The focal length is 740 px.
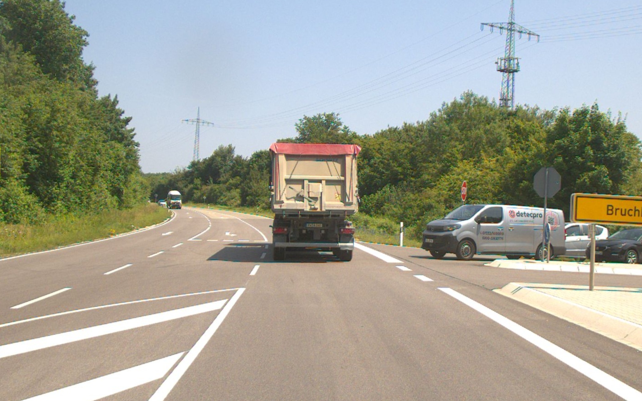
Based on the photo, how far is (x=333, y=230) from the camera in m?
22.0

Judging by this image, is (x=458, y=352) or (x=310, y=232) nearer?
(x=458, y=352)

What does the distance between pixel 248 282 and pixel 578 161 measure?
98.6 feet

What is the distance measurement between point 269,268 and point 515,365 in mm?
12767

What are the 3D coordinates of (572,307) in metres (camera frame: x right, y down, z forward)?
(3.81, 1.55, 11.14)

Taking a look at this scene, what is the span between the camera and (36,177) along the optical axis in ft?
143

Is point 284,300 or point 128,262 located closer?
point 284,300

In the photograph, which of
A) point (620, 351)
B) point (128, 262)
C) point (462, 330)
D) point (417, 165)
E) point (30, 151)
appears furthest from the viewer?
point (417, 165)

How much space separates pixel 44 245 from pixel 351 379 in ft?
80.9

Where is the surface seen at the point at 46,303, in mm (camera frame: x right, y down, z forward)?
(-4413, 1588, 11981)

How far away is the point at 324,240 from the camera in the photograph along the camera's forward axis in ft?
80.7

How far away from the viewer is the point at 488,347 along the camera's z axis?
328 inches

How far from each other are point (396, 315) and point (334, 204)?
10321mm

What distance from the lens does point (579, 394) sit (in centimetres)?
627

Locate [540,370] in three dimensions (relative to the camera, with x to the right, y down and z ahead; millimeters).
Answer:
(2140, 1581, 7175)

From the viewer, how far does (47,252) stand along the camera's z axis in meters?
25.3

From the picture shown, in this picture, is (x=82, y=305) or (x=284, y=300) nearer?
(x=82, y=305)

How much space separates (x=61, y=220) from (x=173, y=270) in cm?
2683

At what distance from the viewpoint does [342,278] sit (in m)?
16.8

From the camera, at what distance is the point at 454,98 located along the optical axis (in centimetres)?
6235

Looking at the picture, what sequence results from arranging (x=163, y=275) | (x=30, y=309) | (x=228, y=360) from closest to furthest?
(x=228, y=360) → (x=30, y=309) → (x=163, y=275)

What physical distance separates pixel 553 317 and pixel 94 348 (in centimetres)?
634

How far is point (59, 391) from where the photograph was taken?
6.34 metres
